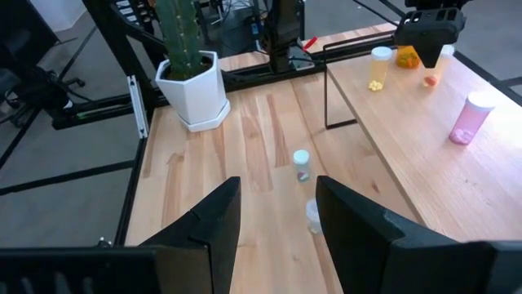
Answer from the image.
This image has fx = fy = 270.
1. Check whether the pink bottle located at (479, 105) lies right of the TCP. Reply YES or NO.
YES
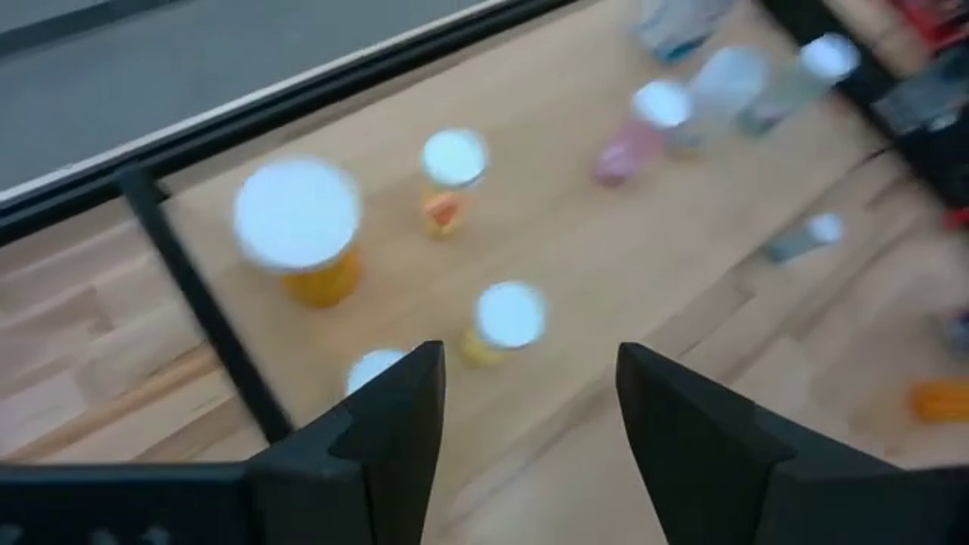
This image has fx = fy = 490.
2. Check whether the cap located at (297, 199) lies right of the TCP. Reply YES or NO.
NO
